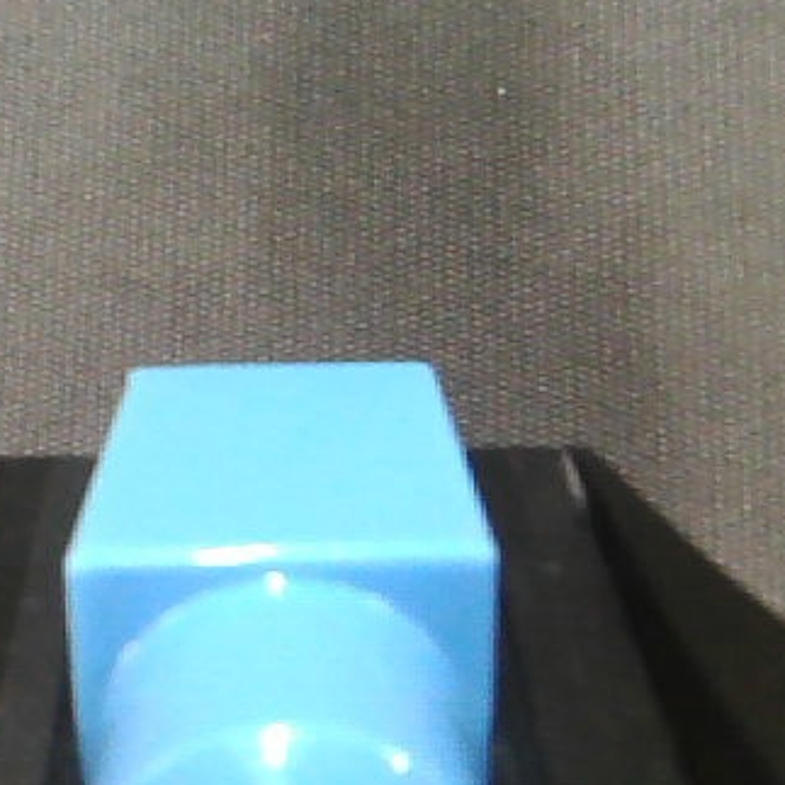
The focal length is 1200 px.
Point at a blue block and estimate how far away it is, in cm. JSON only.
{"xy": [285, 557], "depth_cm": 7.9}
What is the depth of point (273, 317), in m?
0.227
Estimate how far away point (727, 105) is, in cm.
22.5
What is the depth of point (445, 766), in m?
0.070
